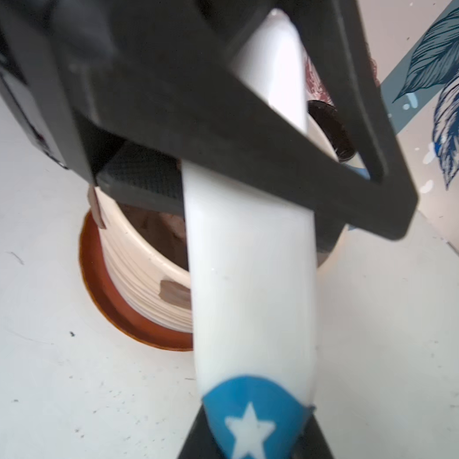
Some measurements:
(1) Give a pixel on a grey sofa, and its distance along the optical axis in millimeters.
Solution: No grey sofa in view, so I can't say.
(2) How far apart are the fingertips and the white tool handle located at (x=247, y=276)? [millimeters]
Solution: roughly 51 mm
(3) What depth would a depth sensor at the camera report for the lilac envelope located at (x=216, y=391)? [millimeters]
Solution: This photo doesn't show any lilac envelope.
